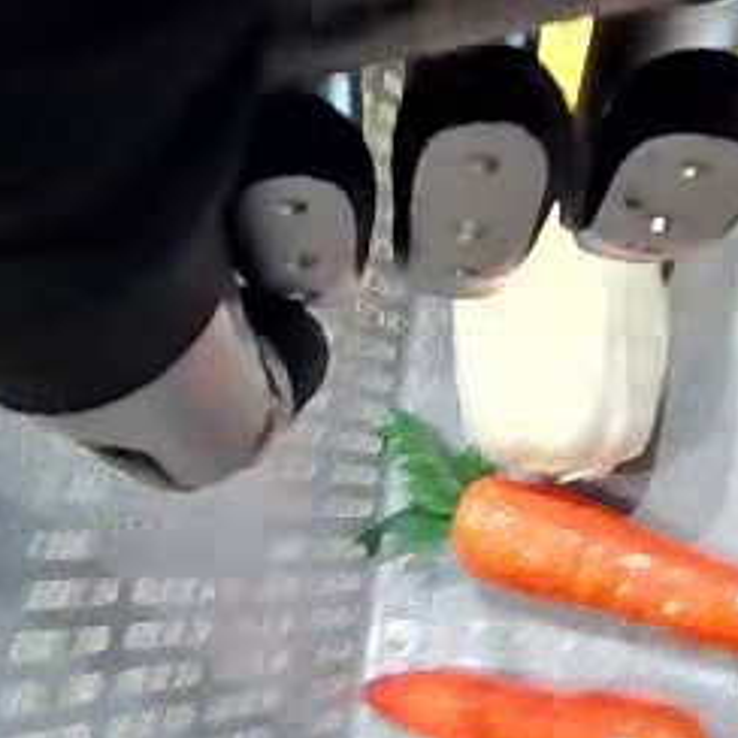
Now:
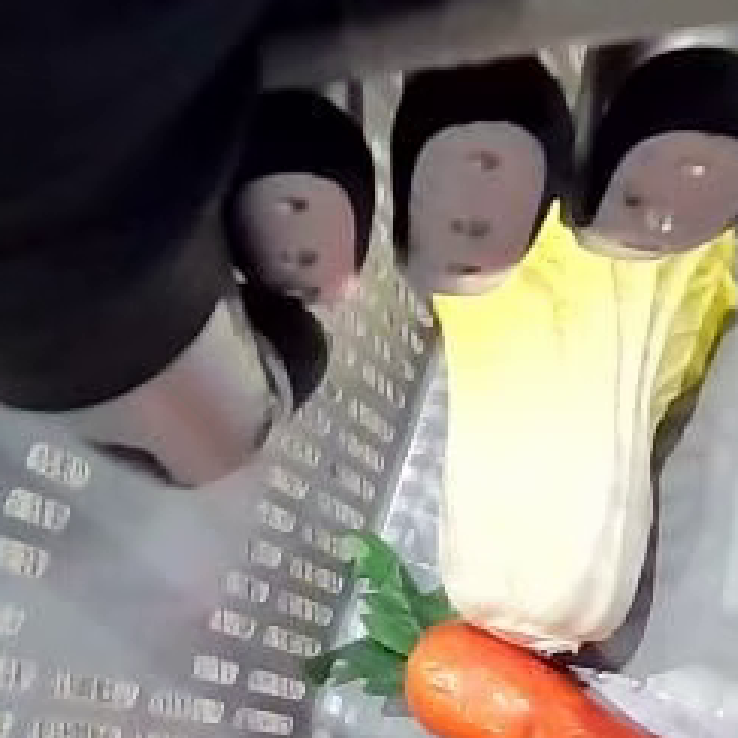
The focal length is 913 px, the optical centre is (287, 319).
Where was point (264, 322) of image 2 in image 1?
on the gripper
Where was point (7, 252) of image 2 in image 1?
on the gripper
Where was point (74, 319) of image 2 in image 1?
on the gripper
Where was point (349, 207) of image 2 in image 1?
on the gripper
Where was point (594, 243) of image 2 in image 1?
on the gripper
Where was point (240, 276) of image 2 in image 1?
on the gripper
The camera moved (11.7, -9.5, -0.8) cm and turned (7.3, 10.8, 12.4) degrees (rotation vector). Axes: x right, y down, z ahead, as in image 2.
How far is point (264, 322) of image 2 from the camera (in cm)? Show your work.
Match in image 1: it moves with the camera, so can't triangulate
Estimated depth ~ 10.1 cm
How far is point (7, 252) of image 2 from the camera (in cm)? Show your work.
Match in image 1: it moves with the camera, so can't triangulate
Estimated depth ~ 6.5 cm
